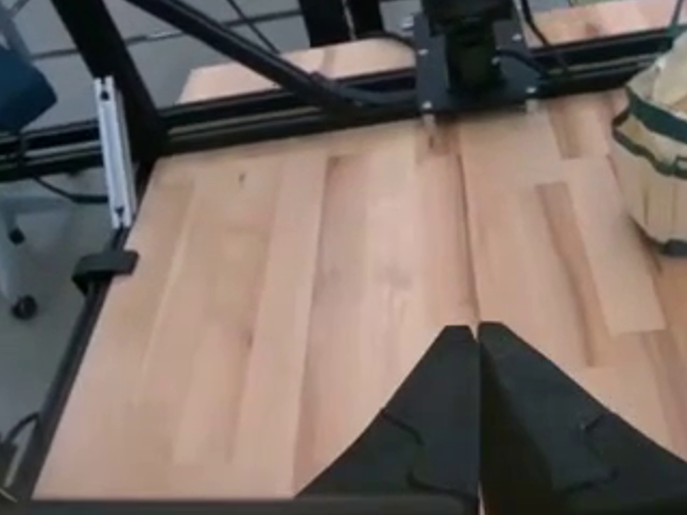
Query: What distance separates the surface at (522, 401) from the camera? No need to be exact.
Result: 77 mm
Query: does the surface at (149, 401) sit closer to the lens than the surface at (326, 207) does
True or false?
Result: True
Query: What is the Euclidean distance between the surface at (371, 330) and the surface at (522, 401)? No need to be exact.
Result: 482 mm
Query: Need to know the nearer one: the surface at (371, 330) or the surface at (347, 225).
Result: The surface at (371, 330)
Query: Checking: how far is the surface at (177, 410) from my camera right now? No need to be exact.
Result: 550 mm
Query: Can you tell how far the surface at (134, 270) is from the camera? No need to be exact.
Result: 676 mm
